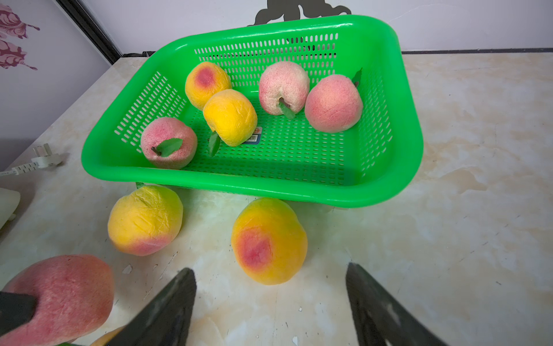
In image pixel coordinates, with x growing rightward, does the pink peach at (164, 129) have a larger x value than the red-spotted peach at (333, 103)?
Answer:
no
Project the centers of the red-spotted peach at (333, 103) and the pink peach at (164, 129) onto the image's horizontal axis. Which end of the resulting interval, left or right, comes from the pink peach at (164, 129)?
Answer:
left
